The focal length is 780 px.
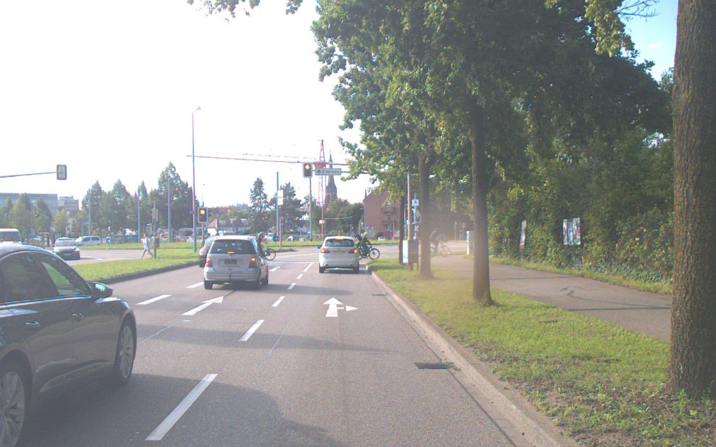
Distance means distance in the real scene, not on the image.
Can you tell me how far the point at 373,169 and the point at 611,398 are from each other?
27.0 m

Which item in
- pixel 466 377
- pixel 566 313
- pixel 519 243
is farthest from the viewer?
pixel 519 243

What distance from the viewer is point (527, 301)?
17.0m

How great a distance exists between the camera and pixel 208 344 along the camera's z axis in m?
11.7

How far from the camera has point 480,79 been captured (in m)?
16.4

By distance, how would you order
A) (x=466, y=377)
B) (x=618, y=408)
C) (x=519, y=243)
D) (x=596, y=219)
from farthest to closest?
(x=519, y=243) → (x=596, y=219) → (x=466, y=377) → (x=618, y=408)

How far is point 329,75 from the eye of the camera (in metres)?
26.5

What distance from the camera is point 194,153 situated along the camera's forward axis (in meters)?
55.0

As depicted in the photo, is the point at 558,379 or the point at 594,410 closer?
the point at 594,410

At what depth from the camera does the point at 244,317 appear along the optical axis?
15.6m

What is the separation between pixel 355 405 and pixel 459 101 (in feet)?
33.5

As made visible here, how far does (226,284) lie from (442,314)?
32.3 ft

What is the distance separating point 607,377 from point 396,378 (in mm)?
2366

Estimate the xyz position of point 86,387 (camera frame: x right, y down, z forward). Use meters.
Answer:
(-2.62, 1.51, 7.54)

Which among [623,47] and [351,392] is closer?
[351,392]

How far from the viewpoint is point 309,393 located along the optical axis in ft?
26.4

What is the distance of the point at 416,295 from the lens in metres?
19.3

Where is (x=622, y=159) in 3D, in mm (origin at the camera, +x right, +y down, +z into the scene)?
(8330, -1930, 24603)

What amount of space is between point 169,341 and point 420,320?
4.93m

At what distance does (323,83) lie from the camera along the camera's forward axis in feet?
88.6

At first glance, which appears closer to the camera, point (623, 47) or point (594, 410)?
point (594, 410)

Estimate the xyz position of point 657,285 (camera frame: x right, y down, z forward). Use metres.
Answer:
(7.37, 1.45, 19.15)

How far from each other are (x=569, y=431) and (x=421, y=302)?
35.9ft
